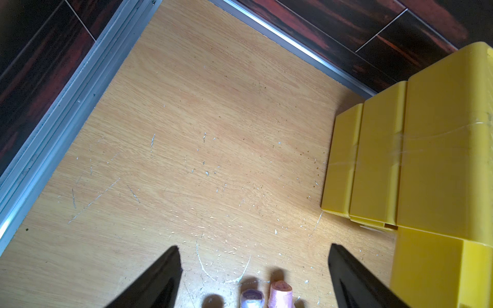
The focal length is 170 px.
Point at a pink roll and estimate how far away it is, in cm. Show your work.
Pixel: (281, 290)
Edge pixels: (270, 294), (292, 294)
Size in pixels = 292 - 270 = 22 px
True size ≈ 3.6 cm
Depth = focal length × true size / size in pixels = 170 × 3.6 / 22 = 27.8 cm
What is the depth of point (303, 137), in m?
0.376
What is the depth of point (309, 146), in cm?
37.6
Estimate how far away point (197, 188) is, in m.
0.303
